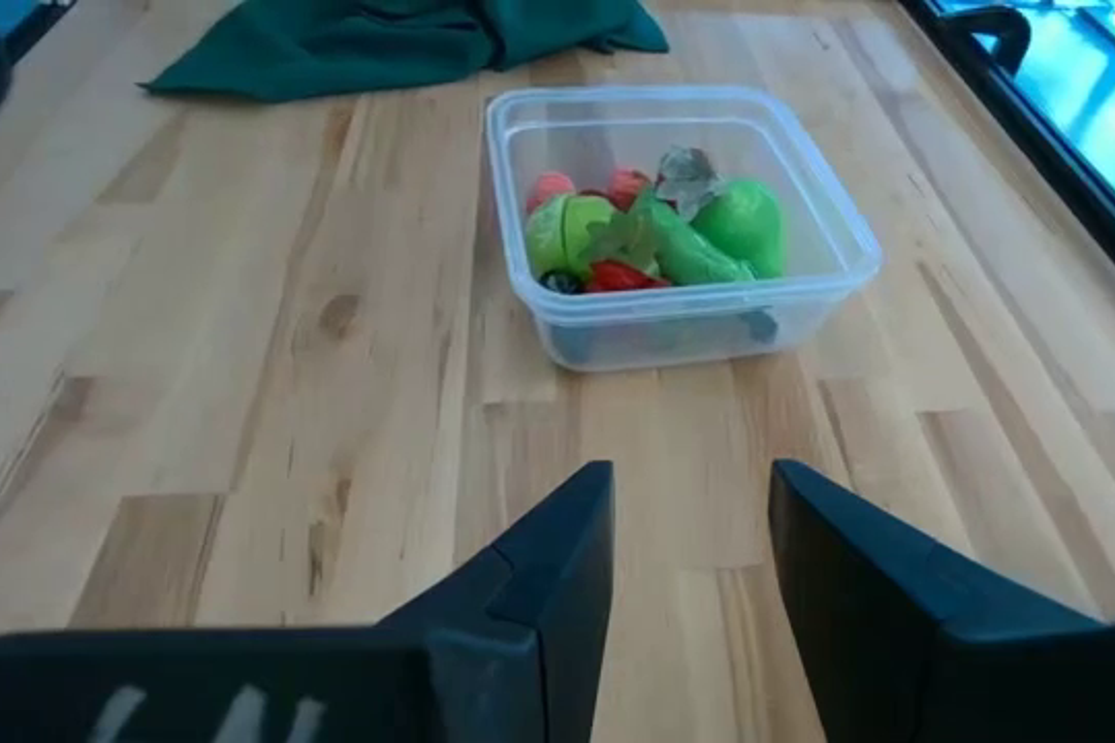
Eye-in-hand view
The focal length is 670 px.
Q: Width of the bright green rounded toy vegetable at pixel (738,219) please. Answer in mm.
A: About 45 millimeters across.
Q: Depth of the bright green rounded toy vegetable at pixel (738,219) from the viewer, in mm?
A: The depth is 349 millimeters.
